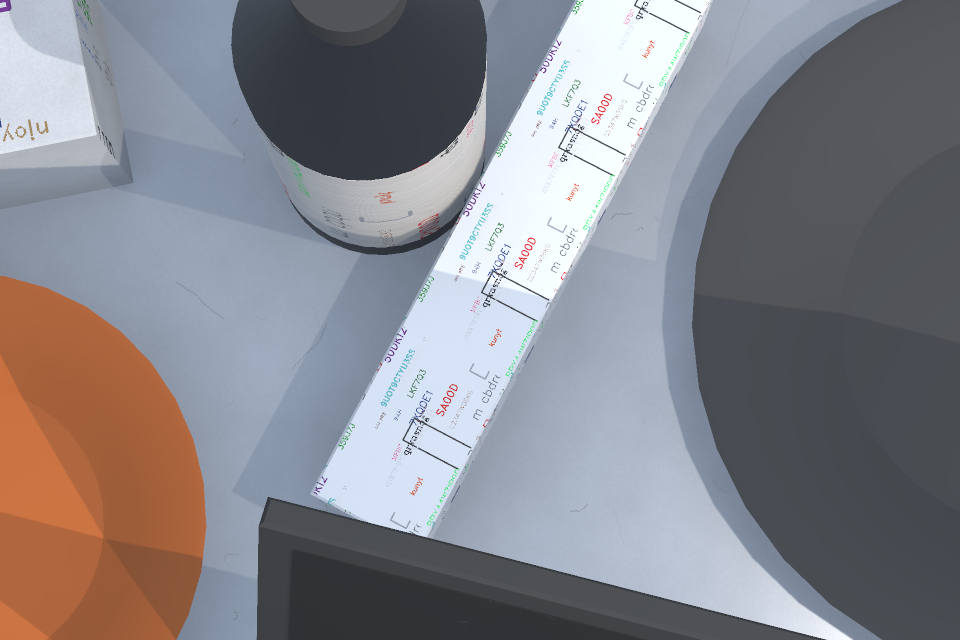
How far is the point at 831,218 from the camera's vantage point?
0.72 meters

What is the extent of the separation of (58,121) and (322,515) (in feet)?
0.65

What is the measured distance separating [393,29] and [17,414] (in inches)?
9.22

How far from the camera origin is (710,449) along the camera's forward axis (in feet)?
2.36

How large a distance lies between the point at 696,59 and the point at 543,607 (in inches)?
10.78

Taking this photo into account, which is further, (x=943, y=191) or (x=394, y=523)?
(x=943, y=191)

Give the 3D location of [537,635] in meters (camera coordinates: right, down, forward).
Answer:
(0.014, 0.077, 0.535)

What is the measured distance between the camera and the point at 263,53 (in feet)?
1.89

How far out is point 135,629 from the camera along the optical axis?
69.6 cm

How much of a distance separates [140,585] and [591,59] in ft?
0.72

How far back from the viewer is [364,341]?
2.377 ft

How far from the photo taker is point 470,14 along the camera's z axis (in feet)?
1.92

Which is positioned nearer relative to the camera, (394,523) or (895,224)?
(394,523)

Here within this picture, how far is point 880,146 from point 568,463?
148 millimetres

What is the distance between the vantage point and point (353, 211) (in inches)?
25.75

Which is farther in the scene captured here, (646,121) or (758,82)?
(758,82)

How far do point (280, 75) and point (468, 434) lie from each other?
14.9cm

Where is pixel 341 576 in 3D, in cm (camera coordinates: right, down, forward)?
(-3.4, 6.2, 53.2)

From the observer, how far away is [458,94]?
58.5 cm

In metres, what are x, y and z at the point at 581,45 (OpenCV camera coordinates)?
(0.032, -0.086, 0.689)

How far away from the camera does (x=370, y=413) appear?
673mm
